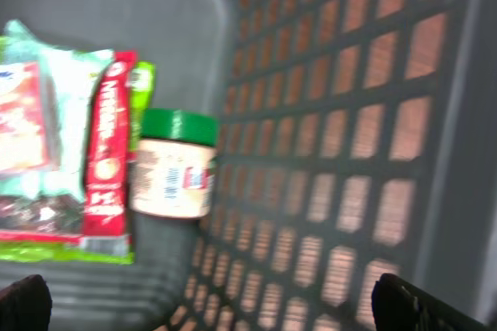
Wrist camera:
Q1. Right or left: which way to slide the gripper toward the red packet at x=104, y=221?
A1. left

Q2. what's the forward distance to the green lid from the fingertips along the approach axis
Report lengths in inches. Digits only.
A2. 6.6

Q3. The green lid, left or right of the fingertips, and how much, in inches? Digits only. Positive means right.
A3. -1.0

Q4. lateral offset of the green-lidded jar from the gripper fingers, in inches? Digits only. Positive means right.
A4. -1.2

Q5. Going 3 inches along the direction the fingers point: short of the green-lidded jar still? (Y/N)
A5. Y

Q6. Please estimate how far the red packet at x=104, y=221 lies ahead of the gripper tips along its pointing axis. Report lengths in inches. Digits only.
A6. 5.6

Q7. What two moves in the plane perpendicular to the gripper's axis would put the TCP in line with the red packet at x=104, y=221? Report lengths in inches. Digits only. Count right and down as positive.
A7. [-3.3, 2.8]

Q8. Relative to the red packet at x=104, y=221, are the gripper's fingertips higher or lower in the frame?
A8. lower

